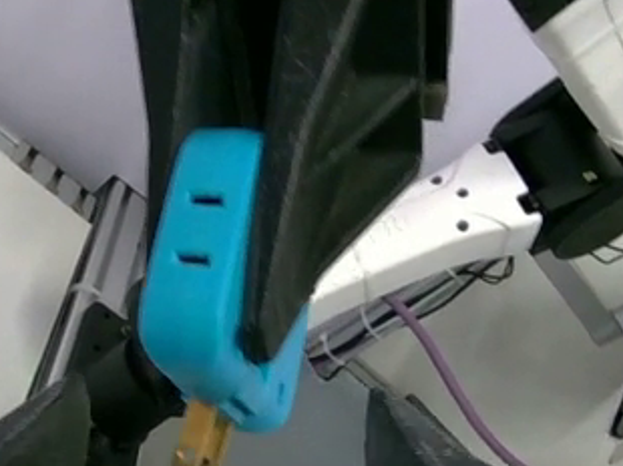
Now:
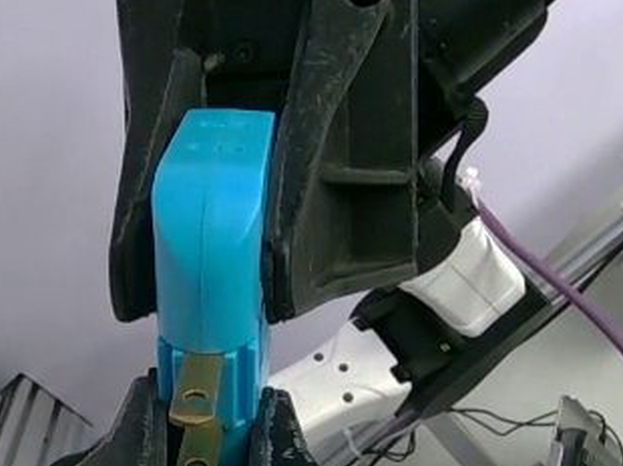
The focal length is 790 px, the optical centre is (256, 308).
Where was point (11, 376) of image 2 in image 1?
[104, 178]
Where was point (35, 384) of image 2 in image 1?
[128, 187]
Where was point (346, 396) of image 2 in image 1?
[461, 224]
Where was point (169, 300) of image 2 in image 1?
moved
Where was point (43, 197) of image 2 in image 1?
out of view
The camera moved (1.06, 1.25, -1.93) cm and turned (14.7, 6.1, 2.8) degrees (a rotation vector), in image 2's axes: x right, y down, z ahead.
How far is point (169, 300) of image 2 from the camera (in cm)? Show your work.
Same point in image 1: it moved, so can't triangulate
Estimated depth ≈ 11.8 cm
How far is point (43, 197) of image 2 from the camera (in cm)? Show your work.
Same point in image 1: out of view, so can't triangulate
Estimated depth ≈ 71.4 cm
